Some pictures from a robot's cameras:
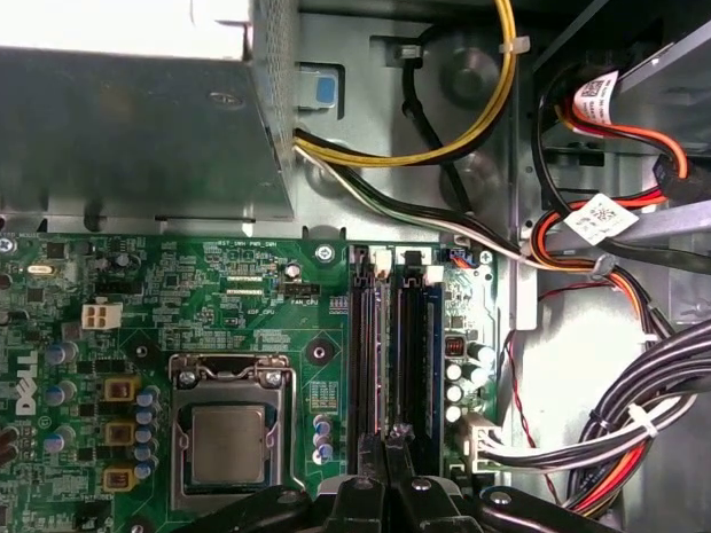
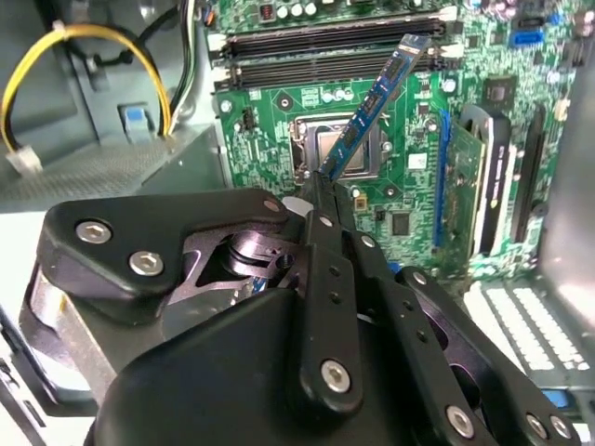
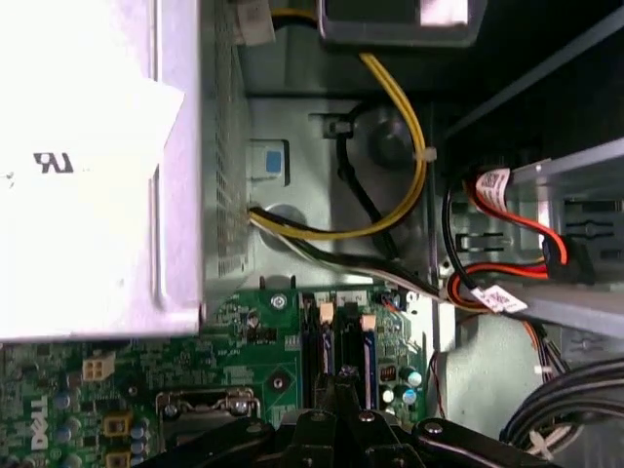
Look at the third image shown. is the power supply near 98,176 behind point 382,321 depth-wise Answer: Nope
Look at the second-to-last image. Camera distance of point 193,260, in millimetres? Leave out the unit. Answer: 100
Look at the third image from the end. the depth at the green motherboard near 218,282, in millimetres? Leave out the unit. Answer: 196
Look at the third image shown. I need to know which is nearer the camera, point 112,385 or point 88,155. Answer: point 88,155
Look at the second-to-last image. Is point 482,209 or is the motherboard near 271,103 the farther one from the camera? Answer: motherboard near 271,103
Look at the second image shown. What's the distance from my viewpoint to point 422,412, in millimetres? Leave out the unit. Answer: 68
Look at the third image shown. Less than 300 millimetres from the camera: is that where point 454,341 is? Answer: Yep
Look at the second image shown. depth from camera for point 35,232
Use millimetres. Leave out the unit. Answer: 161
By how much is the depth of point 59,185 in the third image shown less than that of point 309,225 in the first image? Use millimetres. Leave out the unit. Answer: 146
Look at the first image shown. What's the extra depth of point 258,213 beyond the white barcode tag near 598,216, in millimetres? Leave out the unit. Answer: 51
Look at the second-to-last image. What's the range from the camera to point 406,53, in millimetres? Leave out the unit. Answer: 174
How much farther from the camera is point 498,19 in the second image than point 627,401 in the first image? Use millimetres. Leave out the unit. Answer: 68
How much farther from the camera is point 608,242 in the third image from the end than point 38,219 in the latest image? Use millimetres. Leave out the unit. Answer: 81
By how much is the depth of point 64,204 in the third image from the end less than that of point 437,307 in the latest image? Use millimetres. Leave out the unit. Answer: 48
